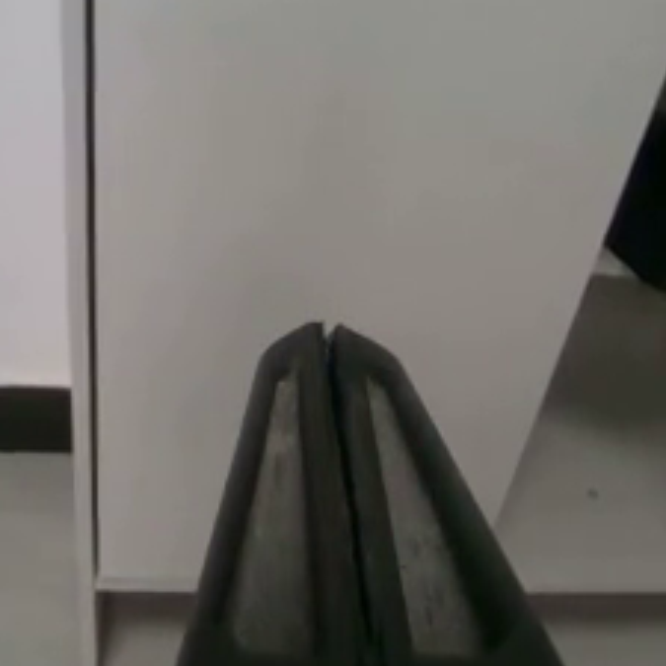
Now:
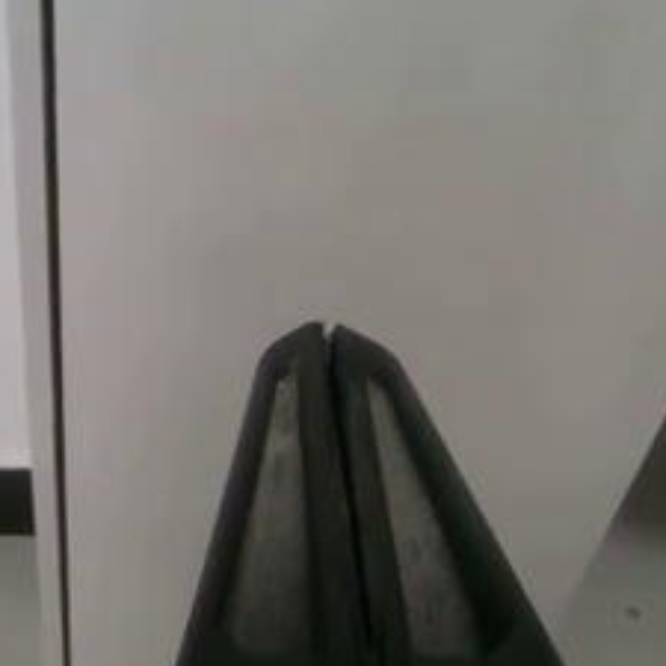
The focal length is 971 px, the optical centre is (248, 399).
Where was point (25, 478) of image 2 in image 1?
[64, 397]
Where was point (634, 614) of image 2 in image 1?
[592, 492]
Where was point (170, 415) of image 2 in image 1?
[191, 257]
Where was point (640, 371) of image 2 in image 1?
[568, 223]
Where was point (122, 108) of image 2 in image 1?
out of view
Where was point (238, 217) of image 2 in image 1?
[244, 82]
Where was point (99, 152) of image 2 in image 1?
[139, 26]
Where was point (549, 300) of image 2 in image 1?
[490, 158]
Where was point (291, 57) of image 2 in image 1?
out of view
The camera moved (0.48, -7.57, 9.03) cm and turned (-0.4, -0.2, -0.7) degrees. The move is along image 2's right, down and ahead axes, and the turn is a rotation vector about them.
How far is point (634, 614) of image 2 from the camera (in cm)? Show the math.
Same point in image 1: (592, 492)
Lens distortion: small
Without the rotation = (592, 492) rotated by (0.4, 0.2, 0.7) degrees = (594, 489)
Disparity in y = 489 − 614 = -125 px
Pixels from centre = 489 − 399 = 90 px
Depth = (focal length × move down − pixels from centre × move ahead) / disparity = (971 × (-7.57) − 90 × 9.03) / (-125) = (-7350.47 − 812.7) / (-125) = -8163.17 / (-125) = 65.3 cm
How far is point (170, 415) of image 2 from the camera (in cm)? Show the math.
Same point in image 1: (191, 257)
Lens distortion: small
Without the rotation = (191, 257) rotated by (0.4, 0.2, 0.7) degrees = (196, 249)
Disparity in y = 249 − 415 = -166 px
Pixels from centre = 249 − 399 = -150 px
Depth = (focal length × move down − pixels from centre × move ahead) / disparity = (971 × (-7.57) − (-150) × 9.03) / (-166) = (-7350.47 − (-1354.5)) / (-166) = -5995.97 / (-166) = 36.1 cm
